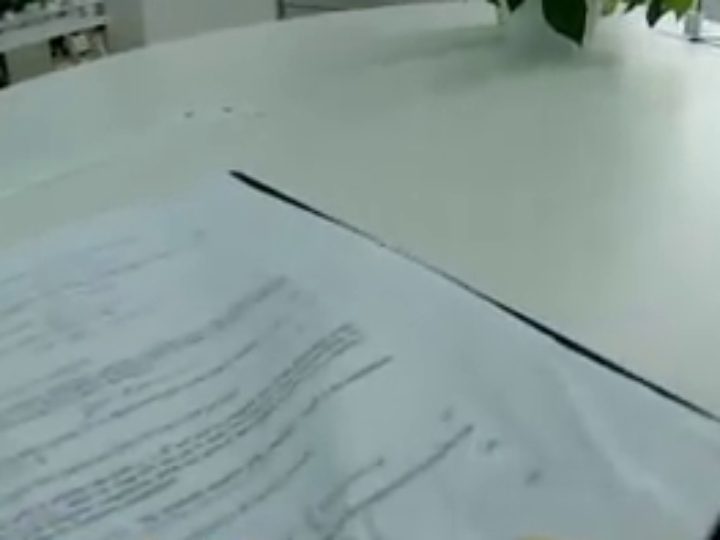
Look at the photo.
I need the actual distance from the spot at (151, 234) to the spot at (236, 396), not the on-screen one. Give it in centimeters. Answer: 12.8 centimeters
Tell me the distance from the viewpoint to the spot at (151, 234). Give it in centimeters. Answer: 26.4 centimeters
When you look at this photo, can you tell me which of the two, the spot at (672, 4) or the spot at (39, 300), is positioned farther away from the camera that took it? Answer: the spot at (672, 4)
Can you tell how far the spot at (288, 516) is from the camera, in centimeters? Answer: 12.9 centimeters
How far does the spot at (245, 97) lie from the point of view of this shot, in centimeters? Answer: 51.4 centimeters
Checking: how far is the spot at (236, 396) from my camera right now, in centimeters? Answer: 16.7 centimeters
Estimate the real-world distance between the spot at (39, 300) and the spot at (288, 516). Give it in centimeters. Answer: 15.5 centimeters
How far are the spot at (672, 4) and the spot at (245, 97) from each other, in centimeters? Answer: 60.7 centimeters
